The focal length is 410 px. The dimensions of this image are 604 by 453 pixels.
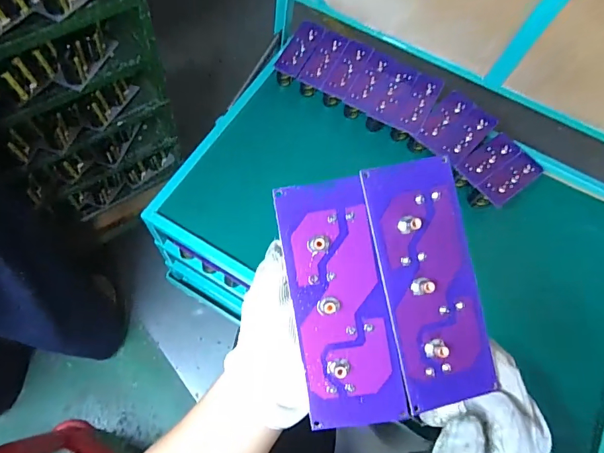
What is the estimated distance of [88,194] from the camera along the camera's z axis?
0.994m

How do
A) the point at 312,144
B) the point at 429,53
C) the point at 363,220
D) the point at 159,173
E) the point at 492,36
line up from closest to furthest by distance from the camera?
the point at 363,220 < the point at 492,36 < the point at 429,53 < the point at 312,144 < the point at 159,173

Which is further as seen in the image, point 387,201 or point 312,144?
point 312,144

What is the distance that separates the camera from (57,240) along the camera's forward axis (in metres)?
0.964

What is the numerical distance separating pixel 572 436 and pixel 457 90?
2.129 ft

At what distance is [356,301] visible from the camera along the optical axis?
23.3 cm

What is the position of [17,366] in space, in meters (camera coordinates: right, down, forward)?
(-0.721, 0.354, 0.973)

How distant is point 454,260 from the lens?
24.1 centimetres

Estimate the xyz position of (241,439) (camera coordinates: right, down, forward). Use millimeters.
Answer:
(-43, 153, 286)

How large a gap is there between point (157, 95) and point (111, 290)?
21.14 inches

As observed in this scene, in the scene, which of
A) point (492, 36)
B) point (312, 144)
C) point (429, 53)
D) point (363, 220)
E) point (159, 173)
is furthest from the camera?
point (159, 173)

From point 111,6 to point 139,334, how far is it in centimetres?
78.6

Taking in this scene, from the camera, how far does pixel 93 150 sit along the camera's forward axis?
36.17 inches

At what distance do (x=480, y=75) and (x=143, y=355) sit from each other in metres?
1.016

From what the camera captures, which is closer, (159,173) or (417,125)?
(417,125)

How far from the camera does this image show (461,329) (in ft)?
0.782

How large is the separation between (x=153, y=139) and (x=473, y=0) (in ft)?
2.337

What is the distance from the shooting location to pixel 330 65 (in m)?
0.876

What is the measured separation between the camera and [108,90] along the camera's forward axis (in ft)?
2.737

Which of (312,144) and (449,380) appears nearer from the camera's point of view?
(449,380)

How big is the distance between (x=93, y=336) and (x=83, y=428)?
22.1 cm

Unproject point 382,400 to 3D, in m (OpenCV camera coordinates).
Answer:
(0.045, 0.097, 0.230)

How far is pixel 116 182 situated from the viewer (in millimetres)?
1019
